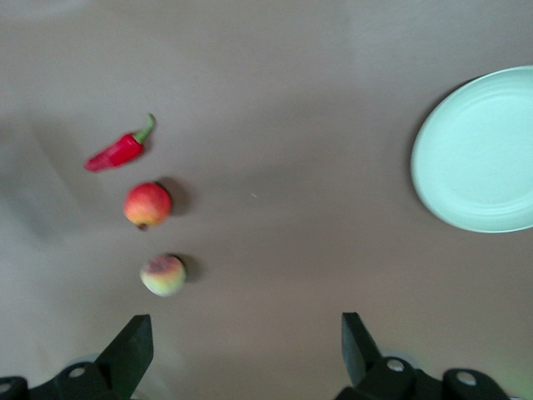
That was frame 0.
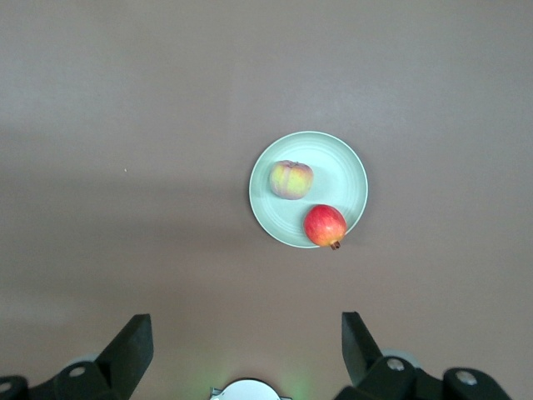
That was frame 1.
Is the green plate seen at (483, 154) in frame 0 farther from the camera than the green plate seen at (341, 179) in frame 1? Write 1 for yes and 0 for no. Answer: 0
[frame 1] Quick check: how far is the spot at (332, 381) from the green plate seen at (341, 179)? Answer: Approx. 45cm
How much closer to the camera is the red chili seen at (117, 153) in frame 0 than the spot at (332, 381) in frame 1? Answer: 16cm
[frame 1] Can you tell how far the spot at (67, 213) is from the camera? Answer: Approx. 67cm
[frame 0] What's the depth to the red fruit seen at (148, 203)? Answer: Approx. 55cm
